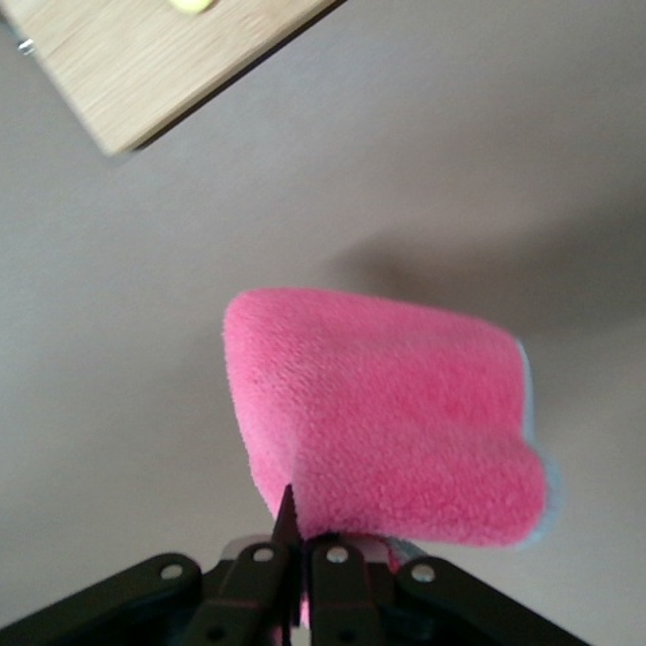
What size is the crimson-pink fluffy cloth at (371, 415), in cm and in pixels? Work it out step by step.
True span: about 9.0 cm
Endpoints: (236, 409), (530, 423)
Apparent span = sqrt((530 - 236)^2 + (423 - 409)^2) = 294 px
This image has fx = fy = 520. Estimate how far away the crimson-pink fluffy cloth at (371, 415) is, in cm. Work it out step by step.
Distance from the camera = focal length * true span / apparent span = 520 * 9.0 / 294 = 15.9 cm
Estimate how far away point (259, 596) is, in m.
0.097
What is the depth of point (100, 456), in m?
0.379
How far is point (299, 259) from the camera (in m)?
0.296
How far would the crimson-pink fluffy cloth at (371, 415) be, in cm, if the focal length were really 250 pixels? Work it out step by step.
Distance from the camera = focal length * true span / apparent span = 250 * 9.0 / 294 = 7.7 cm
